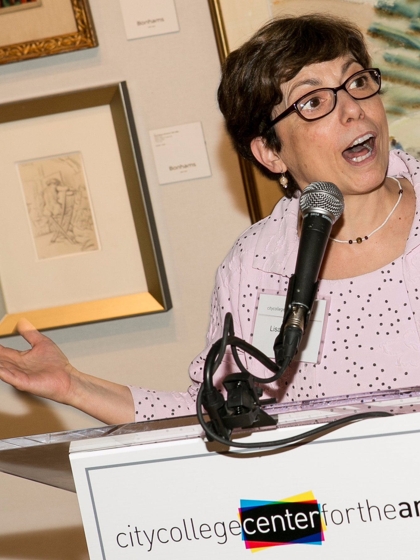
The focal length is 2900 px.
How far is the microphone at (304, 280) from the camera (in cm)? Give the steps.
Edge pixels: (323, 181), (289, 363)
Actual size across the view ≈ 21.7 cm
Size in pixels = √((323 - 289)² + (363 - 181)²) = 185 px
Depth = focal length · actual size / size in pixels = 2900 · 21.7 / 185 = 340.2 cm
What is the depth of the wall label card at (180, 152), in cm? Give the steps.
Edge pixels: (175, 125), (185, 180)
Actual size across the view ≈ 8.3 cm
Size in pixels = √((185 - 175)² + (180 - 125)²) = 56 px
Depth = focal length · actual size / size in pixels = 2900 · 8.3 / 56 = 429.8 cm
